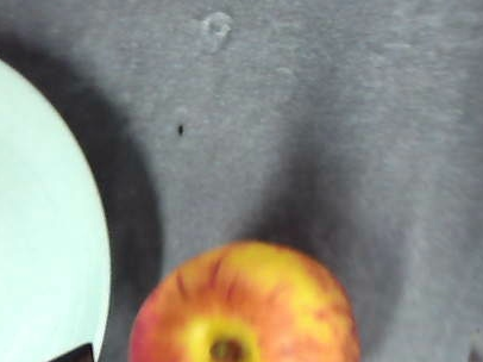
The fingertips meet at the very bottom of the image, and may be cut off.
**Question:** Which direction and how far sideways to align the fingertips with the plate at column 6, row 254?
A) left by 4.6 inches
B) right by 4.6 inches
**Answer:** A

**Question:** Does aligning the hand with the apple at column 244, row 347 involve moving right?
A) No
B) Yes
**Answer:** A

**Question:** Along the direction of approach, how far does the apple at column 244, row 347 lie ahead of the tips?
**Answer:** 0.6 inches

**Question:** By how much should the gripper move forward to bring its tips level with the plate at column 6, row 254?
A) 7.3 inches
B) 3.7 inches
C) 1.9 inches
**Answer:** B

